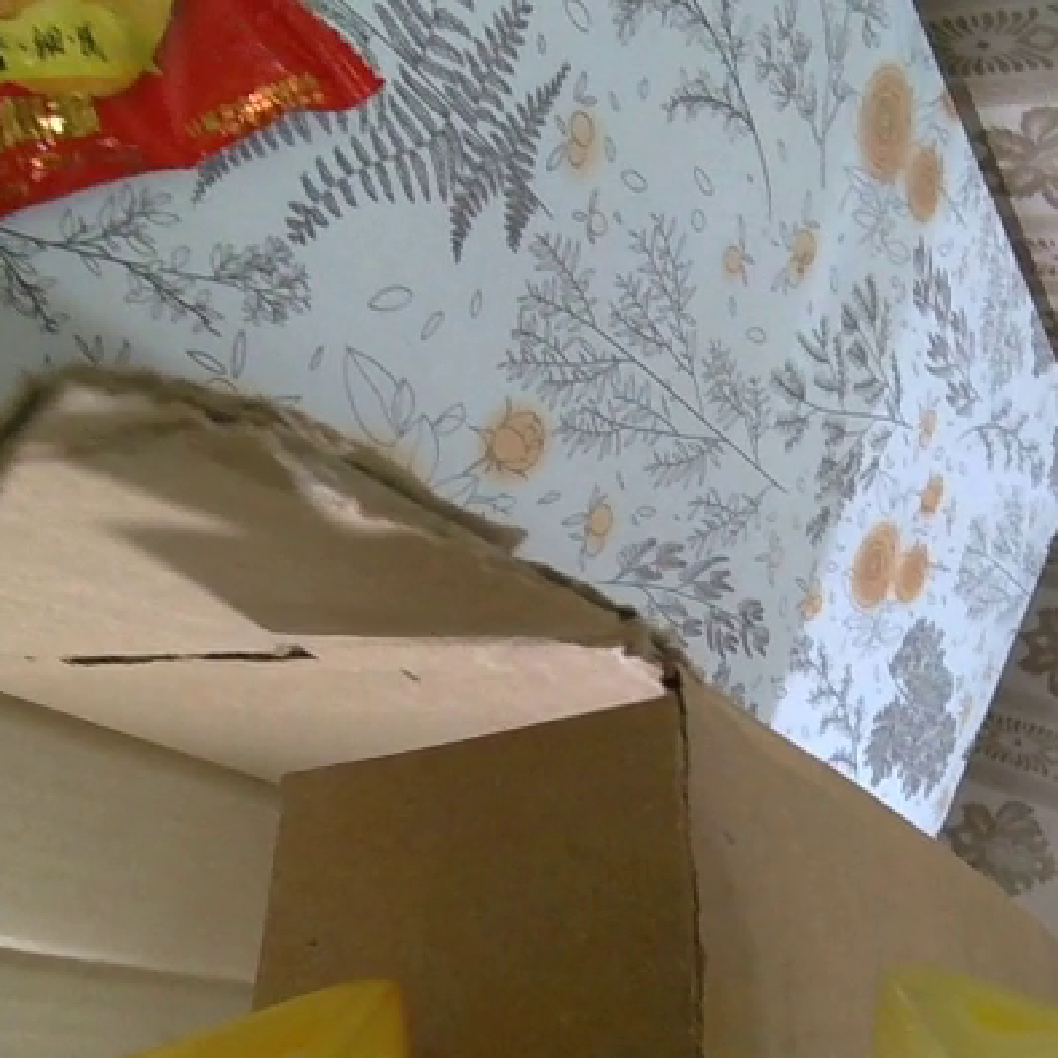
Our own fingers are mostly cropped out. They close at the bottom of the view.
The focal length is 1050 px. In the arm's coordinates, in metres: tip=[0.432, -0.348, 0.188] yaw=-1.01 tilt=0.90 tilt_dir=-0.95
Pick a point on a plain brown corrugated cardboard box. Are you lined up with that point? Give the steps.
Plain brown corrugated cardboard box: pixel (641, 917)
Going straight down, the gripper lands at: (642, 1026)
Error right in the image ≈ 0.005 m
Error up in the image ≈ 0.008 m
Image right, in the arm's axes = (cos(yaw), sin(yaw)) = (cos(-1.01), sin(-1.01)) = (0.532, -0.847)
Image up, in the arm's axes = (-sin(yaw), cos(yaw)) = (0.847, 0.532)
Move = error right × image right + error up × image up = 0.005 × (0.532, -0.847) + 0.008 × (0.847, 0.532) = (0.009, 0.000) m
Goal = tip + move = (0.432, -0.348) + (0.009, 0.000) = (0.441, -0.348) m
Distance to move = √(0.009² + 0.000²) = 0.009 m
Lined up (within 0.02 m)? 0.009 < 0.02, so yes
